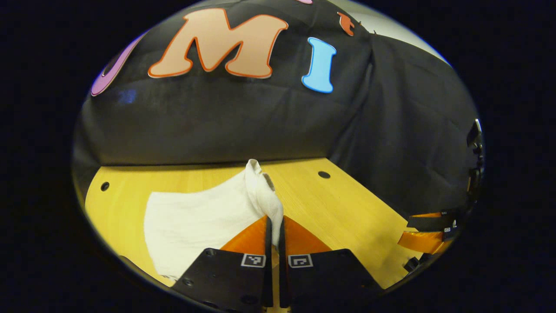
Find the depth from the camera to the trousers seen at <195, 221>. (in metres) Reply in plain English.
The camera is 0.210 metres from the trousers seen at <195, 221>.
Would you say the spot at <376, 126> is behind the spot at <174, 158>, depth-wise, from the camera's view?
yes
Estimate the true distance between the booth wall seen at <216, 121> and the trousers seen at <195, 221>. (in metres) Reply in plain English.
That's roughly 0.275 metres.
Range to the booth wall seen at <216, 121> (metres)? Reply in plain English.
Roughly 0.327 metres.
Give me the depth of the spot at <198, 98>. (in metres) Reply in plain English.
It's 0.265 metres away.
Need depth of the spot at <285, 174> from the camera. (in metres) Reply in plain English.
Somewhere near 0.466 metres.
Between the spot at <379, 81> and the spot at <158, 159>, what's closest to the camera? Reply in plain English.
Going with the spot at <158, 159>.
